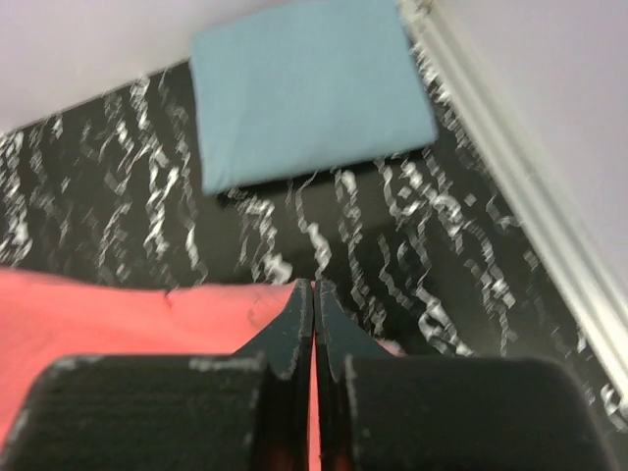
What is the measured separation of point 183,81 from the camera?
0.542m

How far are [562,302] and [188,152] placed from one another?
45.8 cm

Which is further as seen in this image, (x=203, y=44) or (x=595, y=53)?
(x=203, y=44)

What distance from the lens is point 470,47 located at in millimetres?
492

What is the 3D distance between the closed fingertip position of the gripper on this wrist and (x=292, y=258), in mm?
277

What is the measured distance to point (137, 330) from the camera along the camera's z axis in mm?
410

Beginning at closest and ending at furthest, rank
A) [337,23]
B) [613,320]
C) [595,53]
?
[595,53] → [613,320] → [337,23]

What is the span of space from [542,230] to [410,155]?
0.159 m

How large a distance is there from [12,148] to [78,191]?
0.153m

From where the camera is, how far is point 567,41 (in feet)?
1.114

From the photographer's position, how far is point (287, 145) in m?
0.432

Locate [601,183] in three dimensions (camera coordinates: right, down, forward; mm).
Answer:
(268, -54, 358)

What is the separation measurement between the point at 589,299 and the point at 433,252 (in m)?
0.149

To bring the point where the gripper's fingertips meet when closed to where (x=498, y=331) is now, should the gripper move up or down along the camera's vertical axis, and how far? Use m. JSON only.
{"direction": "down", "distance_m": 0.068}

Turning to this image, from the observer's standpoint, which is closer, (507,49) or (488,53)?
(507,49)

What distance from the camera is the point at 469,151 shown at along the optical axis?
43.2 cm

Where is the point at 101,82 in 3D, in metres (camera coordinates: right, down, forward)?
(-0.312, -0.226, 0.547)

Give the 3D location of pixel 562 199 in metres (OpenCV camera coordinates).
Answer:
(0.254, -0.042, 0.395)

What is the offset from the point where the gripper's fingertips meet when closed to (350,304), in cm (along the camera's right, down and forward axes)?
(3.6, 4.8, 24.9)

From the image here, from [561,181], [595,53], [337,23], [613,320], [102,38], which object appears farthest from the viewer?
[102,38]

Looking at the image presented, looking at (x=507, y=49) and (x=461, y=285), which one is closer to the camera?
(x=461, y=285)

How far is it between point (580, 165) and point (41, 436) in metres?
0.455

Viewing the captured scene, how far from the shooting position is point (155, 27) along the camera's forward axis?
50.1 centimetres

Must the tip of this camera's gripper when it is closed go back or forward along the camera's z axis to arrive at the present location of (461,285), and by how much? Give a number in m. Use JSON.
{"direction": "forward", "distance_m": 0.236}

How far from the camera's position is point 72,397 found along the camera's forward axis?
32 millimetres

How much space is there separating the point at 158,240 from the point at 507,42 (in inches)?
18.18

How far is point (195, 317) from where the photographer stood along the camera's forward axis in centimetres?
39.6
